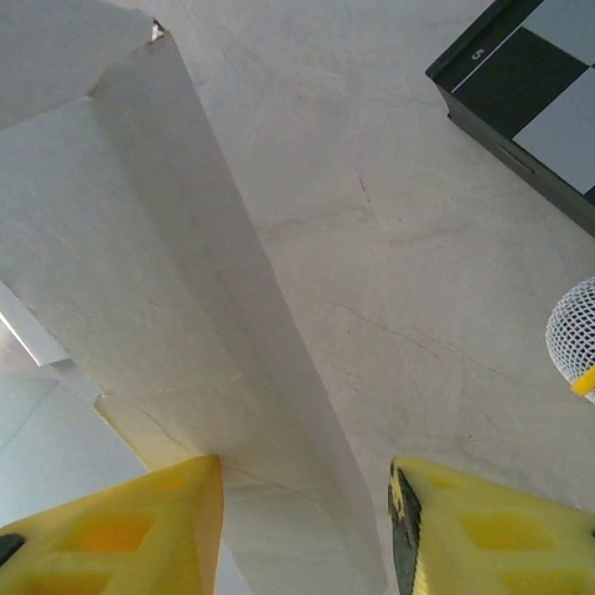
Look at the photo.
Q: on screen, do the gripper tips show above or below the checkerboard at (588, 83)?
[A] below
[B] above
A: [A] below
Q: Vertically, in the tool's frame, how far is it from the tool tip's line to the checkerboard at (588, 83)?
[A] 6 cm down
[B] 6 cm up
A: [B] 6 cm up
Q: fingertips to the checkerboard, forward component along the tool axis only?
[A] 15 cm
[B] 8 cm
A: [A] 15 cm
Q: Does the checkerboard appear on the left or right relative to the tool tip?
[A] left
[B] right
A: [B] right
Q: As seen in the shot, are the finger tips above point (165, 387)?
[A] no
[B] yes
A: [A] no
